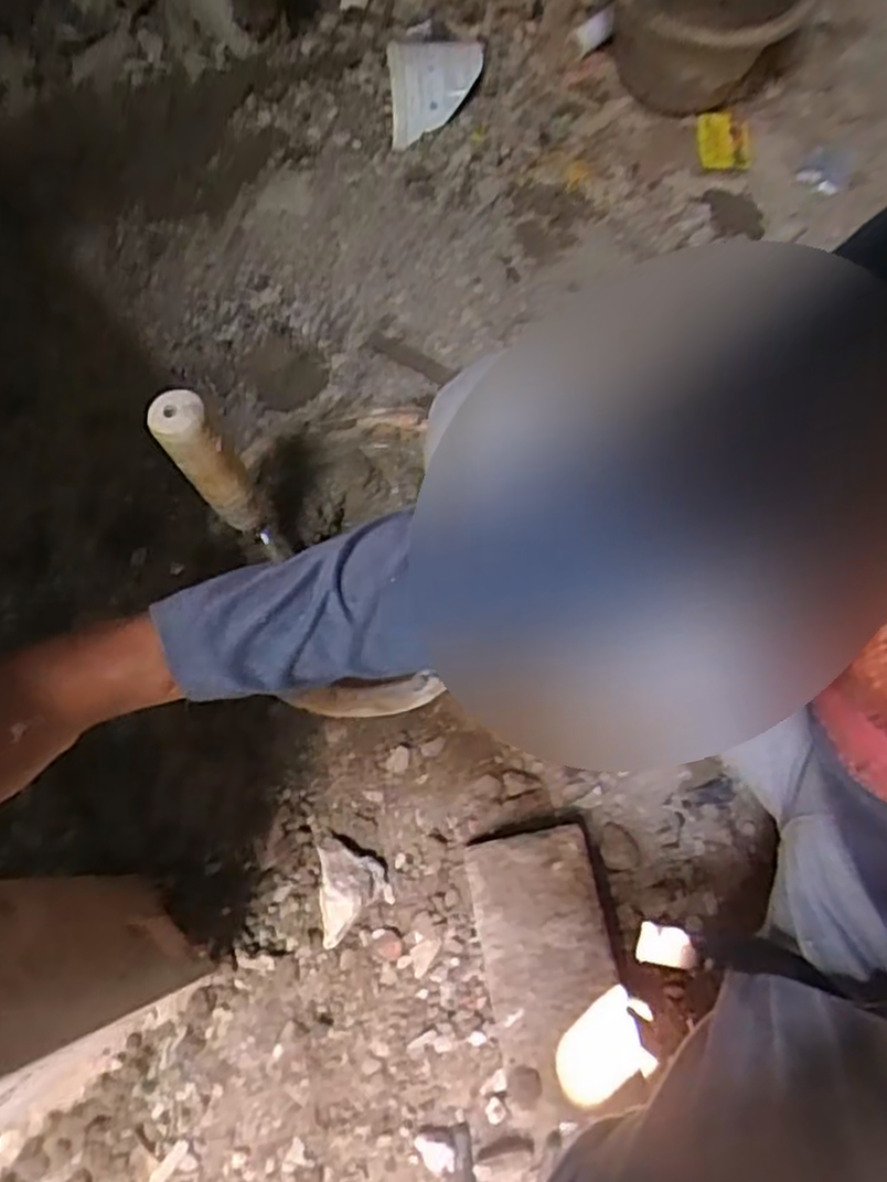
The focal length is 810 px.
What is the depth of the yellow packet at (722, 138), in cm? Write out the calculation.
Opposite edges: (723, 111), (722, 172)
Real size ≈ 7.5 cm
Size in the image = sqrt((723 - 722)^2 + (172 - 111)^2) = 61 px
Depth = focal length * real size / size in the image = 810 * 7.5 / 61 = 99.6 cm
